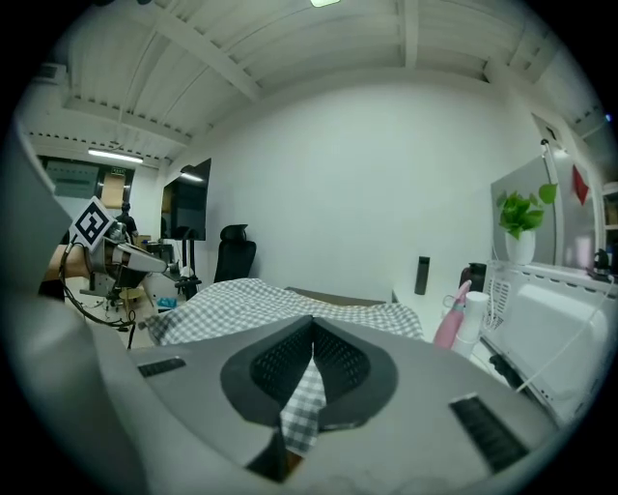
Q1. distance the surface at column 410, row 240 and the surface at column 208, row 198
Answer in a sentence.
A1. The distance of the surface at column 410, row 240 from the surface at column 208, row 198 is about 215.1 cm.

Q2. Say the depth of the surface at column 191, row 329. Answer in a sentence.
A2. Relative to the camera, the surface at column 191, row 329 sits at a depth of 24.8 cm.

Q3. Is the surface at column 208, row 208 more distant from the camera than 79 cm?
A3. Yes

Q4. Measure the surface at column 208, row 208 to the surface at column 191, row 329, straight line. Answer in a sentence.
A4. The surface at column 208, row 208 and the surface at column 191, row 329 sit about 179.2 cm from each other.

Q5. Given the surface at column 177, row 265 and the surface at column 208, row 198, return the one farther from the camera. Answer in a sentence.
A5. Between the surface at column 208, row 198 and the surface at column 177, row 265, the one that lies farther from the camera is the surface at column 208, row 198.

